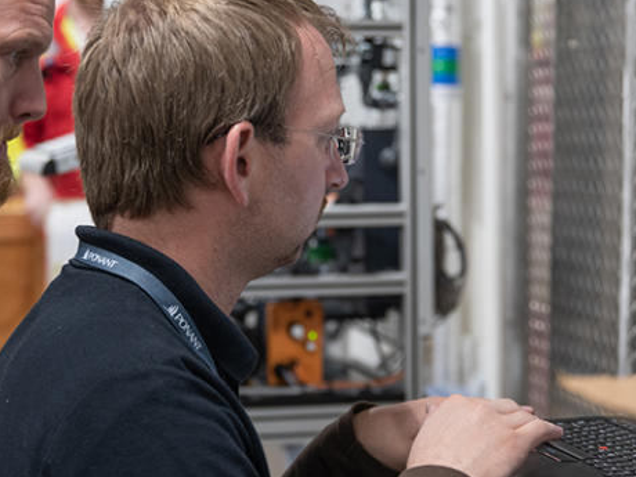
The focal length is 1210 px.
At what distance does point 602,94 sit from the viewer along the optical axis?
2.60 meters

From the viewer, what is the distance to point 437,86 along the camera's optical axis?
12.8ft

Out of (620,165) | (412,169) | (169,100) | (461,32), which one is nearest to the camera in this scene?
(169,100)

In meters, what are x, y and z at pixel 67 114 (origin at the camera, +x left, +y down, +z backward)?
(0.82, -0.41, -3.88)

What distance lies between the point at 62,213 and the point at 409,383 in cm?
110

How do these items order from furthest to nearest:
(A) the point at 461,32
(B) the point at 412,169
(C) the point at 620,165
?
(A) the point at 461,32 > (B) the point at 412,169 > (C) the point at 620,165

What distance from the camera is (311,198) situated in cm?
127

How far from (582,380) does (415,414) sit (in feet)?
2.11

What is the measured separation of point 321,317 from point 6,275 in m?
1.48

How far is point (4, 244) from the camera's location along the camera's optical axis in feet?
13.1

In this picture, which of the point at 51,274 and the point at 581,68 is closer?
the point at 581,68

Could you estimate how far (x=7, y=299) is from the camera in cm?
404

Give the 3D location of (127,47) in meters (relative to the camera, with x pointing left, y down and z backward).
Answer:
(0.19, -0.19, -1.19)

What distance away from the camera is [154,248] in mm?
1191

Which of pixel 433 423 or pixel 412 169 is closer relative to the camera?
pixel 433 423

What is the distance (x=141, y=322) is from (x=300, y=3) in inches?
15.7

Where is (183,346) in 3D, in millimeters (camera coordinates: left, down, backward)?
(118, 95, -1052)

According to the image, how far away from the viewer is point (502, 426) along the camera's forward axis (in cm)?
126

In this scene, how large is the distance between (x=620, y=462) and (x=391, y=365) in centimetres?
171

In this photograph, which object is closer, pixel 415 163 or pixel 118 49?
pixel 118 49

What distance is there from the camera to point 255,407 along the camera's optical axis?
2.95m

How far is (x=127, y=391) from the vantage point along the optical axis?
981mm

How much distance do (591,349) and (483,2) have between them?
155cm
